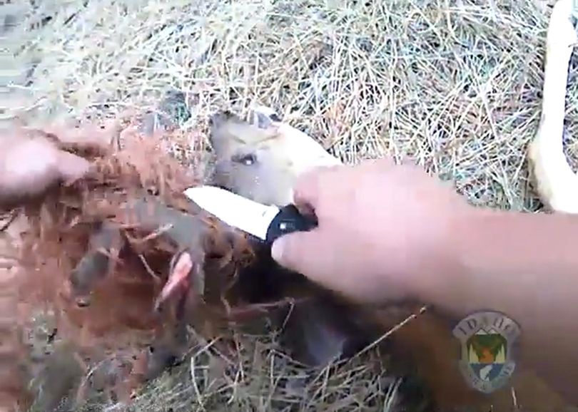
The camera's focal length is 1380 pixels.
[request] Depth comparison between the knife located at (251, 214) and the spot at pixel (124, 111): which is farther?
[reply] The more distant is the spot at pixel (124, 111).
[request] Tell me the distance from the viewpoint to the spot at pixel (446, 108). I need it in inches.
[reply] Approximately 55.6 in.
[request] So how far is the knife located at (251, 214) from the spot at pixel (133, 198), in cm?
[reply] 15.8 cm
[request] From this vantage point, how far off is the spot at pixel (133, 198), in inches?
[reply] 46.5 in from the camera.
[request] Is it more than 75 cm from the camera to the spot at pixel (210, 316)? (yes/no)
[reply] Yes.
